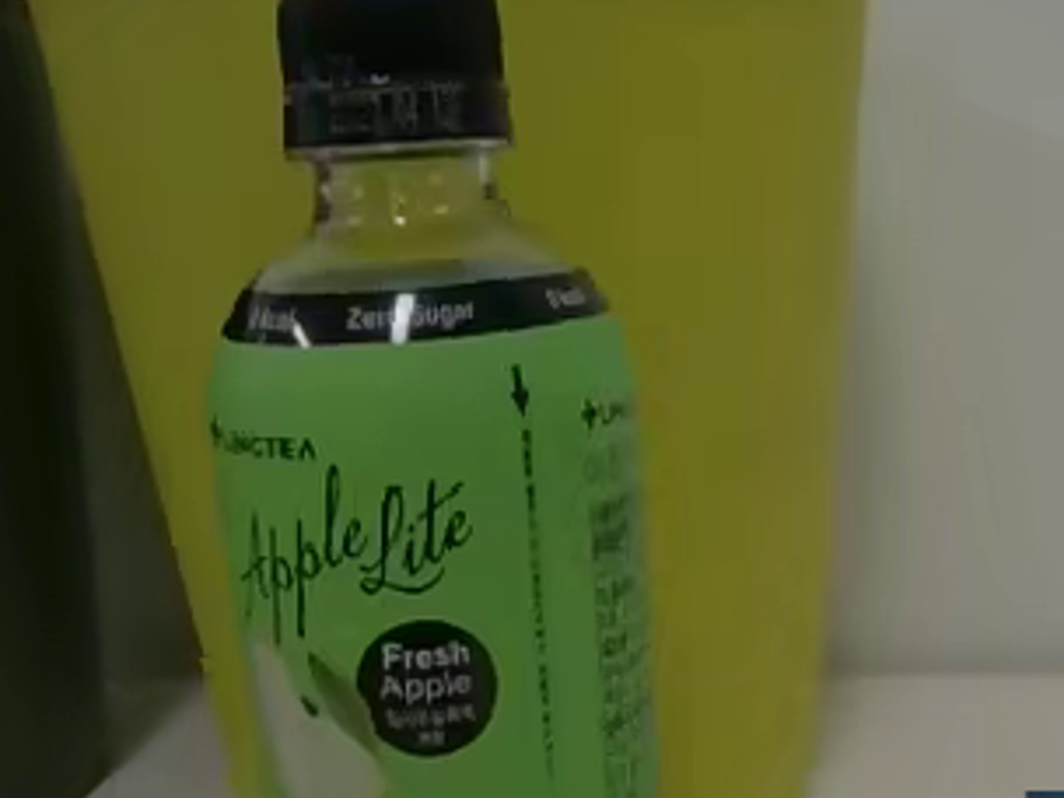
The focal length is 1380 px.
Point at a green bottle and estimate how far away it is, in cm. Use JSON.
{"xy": [428, 470], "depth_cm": 17.6}
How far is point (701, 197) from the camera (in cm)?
27.4
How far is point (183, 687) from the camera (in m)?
0.494
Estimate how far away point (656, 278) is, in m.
0.275
